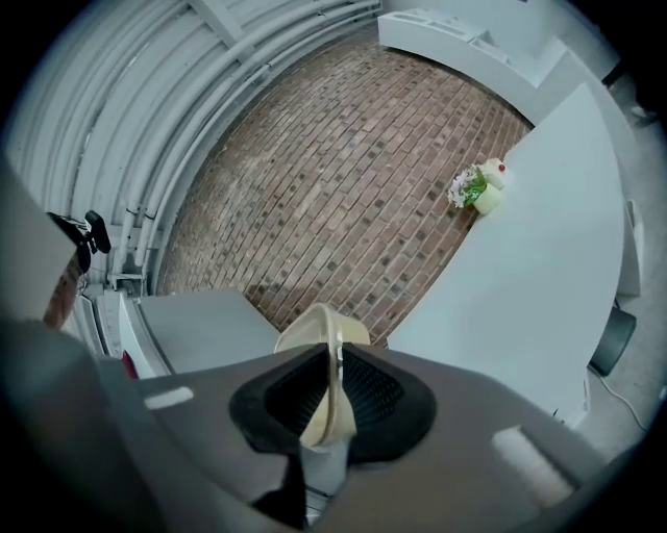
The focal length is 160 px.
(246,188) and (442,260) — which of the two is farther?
(246,188)

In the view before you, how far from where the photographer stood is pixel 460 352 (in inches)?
10.44

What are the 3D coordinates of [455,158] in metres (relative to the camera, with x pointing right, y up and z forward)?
(0.607, 0.532, 0.577)

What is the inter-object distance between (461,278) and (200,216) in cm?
153.6

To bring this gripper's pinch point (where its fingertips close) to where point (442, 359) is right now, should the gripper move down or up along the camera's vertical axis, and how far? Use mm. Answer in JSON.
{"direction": "down", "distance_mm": 169}

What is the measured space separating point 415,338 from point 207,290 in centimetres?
85.4

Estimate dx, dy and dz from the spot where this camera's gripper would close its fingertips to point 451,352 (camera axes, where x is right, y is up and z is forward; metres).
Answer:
(0.280, -0.147, 0.181)

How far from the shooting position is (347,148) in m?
0.69

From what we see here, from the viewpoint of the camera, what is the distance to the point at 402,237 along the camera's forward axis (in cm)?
65.0

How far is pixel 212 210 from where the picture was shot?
35.42 inches

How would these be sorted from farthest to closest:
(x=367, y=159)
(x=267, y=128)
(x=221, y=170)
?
1. (x=221, y=170)
2. (x=267, y=128)
3. (x=367, y=159)

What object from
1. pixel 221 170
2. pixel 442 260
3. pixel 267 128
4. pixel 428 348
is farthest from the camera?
pixel 221 170

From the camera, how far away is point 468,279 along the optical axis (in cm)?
40.3

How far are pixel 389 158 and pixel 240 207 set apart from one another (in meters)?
0.86

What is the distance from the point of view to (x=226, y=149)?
883 mm

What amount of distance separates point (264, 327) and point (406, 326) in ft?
2.05

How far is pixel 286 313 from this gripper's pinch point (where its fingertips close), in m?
0.74

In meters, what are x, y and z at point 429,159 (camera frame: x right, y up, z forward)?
(0.465, 0.513, 0.609)

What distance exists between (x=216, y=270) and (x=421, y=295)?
117.7 cm

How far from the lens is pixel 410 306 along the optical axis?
0.65 metres

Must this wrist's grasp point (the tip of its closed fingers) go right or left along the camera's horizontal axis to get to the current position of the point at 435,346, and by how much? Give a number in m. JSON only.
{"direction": "right", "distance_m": 0.279}

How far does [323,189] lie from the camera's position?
0.72 meters

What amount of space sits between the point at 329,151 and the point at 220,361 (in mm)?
1009

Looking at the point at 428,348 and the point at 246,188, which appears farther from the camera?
the point at 246,188

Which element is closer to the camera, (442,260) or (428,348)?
(428,348)

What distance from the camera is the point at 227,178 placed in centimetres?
86.9

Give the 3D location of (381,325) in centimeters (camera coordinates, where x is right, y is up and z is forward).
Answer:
(21.9, -27.0, 67.4)
